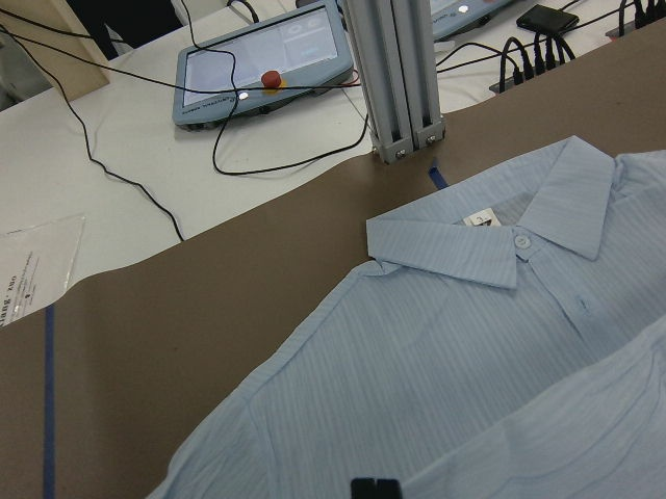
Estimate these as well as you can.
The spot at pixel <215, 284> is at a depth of 44.5 centimeters.
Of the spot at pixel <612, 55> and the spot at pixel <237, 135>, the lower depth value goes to the spot at pixel <612, 55>.
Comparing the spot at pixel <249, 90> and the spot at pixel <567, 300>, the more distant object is the spot at pixel <249, 90>.
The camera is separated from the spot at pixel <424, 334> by 36.6 centimeters.
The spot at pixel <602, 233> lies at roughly 37.7 centimeters from the camera.
